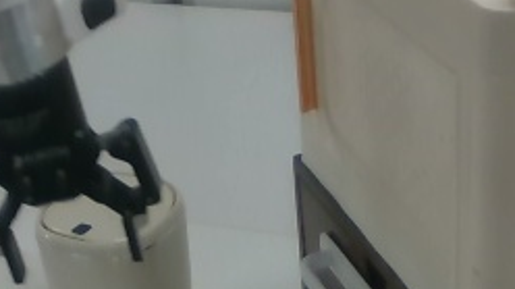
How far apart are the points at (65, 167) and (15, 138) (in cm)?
4.7
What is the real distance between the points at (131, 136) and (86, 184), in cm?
4.7
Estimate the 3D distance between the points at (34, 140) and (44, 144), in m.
0.008
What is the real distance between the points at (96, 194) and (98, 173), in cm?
2.8
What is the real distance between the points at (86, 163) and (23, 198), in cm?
5.2
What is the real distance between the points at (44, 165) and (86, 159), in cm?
3.0
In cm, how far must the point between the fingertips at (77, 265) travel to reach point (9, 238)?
5.5
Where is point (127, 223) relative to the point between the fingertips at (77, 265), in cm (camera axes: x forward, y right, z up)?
-3.4, 3.7, 2.9
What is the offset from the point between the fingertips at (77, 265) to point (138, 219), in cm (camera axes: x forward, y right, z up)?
-3.2, 4.5, 3.2
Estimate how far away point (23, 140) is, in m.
0.843
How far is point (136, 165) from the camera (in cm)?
87.8
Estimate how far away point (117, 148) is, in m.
0.881
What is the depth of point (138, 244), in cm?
92.0
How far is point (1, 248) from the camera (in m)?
0.926
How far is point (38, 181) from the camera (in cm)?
89.0
